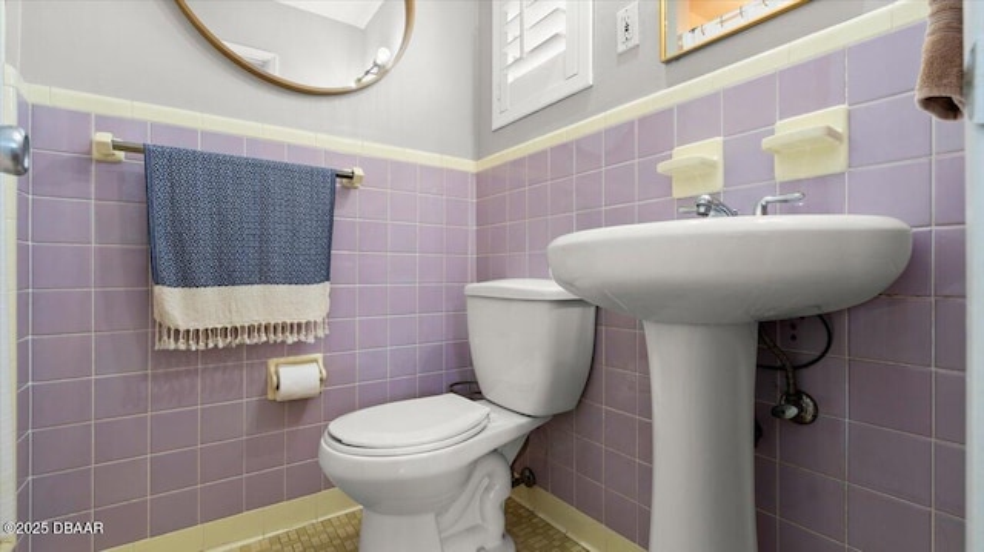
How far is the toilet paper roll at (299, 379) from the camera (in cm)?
137.4
